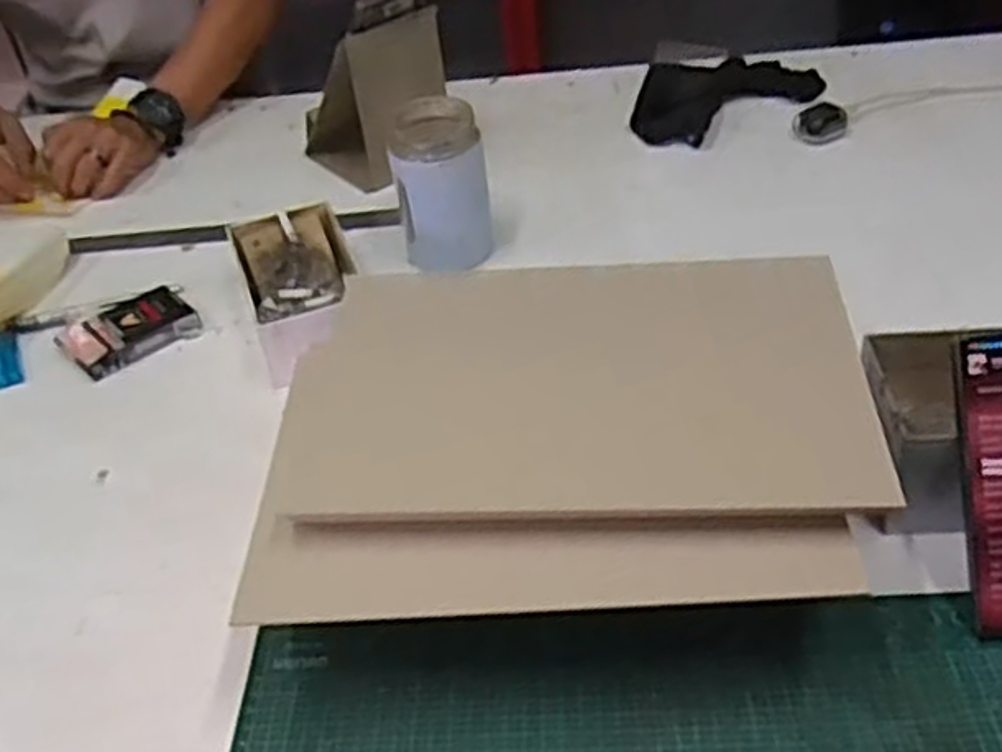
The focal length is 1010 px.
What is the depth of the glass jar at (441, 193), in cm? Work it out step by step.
Opposite edges: (428, 97), (453, 270)
Physical size ≈ 14.6 cm
Size in pixels = √((453 − 428)² + (270 − 97)²) = 175 px
Distance = focal length × physical size / size in pixels = 1010 × 14.6 / 175 = 84.3 cm
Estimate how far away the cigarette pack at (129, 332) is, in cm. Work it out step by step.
Opposite edges: (69, 359), (190, 305)
Physical size ≈ 10.8 cm
Size in pixels = √((190 − 69)² + (359 − 305)²) = 133 px
Distance = focal length × physical size / size in pixels = 1010 × 10.8 / 133 = 82.0 cm
